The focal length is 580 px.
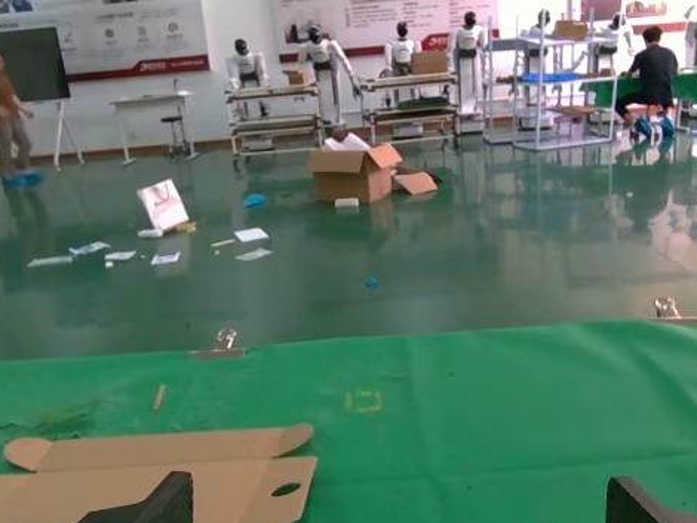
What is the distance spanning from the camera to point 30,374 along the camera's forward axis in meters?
0.753

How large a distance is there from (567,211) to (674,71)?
8.436 ft

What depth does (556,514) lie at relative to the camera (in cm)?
45.5

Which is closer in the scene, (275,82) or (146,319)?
(146,319)

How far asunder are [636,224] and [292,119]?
3698 millimetres

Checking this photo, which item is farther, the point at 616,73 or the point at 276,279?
the point at 616,73

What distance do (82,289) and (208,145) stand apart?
156.97 inches

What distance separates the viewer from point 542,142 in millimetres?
5982

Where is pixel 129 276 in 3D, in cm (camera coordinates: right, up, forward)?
(-123.5, -8.2, 332.0)

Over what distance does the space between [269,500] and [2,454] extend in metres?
0.323

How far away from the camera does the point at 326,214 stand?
4.262 meters

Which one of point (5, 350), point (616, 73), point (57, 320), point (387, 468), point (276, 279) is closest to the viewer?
point (387, 468)

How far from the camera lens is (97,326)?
2.708 m

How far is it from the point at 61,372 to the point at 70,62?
258.69 inches

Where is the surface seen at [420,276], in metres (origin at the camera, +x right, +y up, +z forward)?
(0.377, -0.075, 3.038)

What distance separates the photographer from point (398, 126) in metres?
6.458

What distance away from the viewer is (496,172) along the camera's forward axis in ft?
16.843

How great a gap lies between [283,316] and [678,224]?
8.465 feet

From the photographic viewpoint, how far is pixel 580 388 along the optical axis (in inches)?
24.14

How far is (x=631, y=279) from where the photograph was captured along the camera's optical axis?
2.841 m

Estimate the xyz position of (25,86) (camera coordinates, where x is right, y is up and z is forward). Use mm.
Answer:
(-3467, 1885, 6232)

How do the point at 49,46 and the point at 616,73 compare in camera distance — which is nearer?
the point at 616,73

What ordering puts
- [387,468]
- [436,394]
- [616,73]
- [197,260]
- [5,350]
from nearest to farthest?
[387,468] → [436,394] → [5,350] → [197,260] → [616,73]
